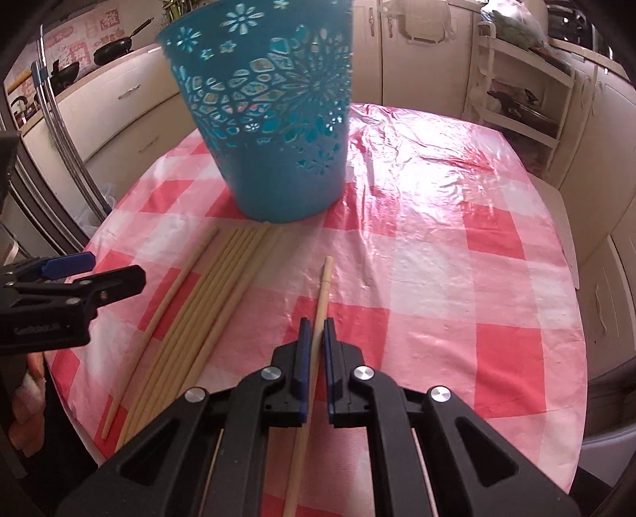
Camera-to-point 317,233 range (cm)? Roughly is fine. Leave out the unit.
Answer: 17
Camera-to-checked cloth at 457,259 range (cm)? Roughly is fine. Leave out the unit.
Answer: 15
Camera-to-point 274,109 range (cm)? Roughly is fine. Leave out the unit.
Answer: 11
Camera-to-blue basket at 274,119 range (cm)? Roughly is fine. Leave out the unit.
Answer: 11
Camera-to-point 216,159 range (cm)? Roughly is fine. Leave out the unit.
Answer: 15
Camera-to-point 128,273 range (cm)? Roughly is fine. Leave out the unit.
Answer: 11
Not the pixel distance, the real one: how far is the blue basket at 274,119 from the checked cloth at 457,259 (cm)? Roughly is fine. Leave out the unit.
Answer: 14
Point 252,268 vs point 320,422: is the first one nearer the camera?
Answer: No
